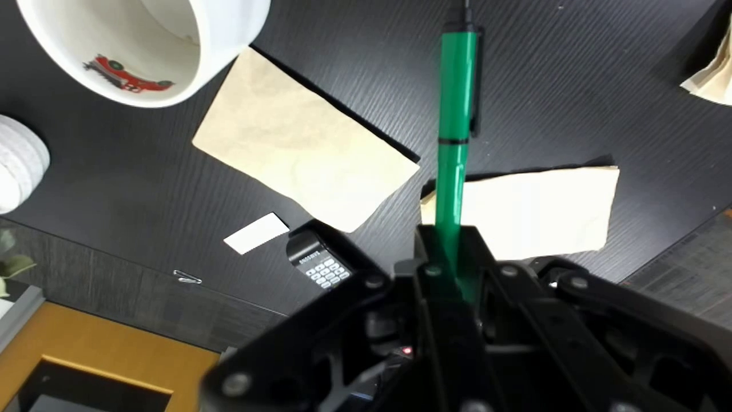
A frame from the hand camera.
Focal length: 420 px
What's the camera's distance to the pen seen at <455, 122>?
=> 142 mm
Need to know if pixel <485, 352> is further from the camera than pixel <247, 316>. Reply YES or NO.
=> NO
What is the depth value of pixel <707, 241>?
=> 1462 mm
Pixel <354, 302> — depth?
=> 111 mm
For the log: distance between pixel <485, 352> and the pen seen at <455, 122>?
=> 81 mm
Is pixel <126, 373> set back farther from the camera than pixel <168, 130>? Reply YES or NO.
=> YES
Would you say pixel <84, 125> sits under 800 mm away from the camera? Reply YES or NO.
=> YES
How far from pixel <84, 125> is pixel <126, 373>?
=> 2016 mm
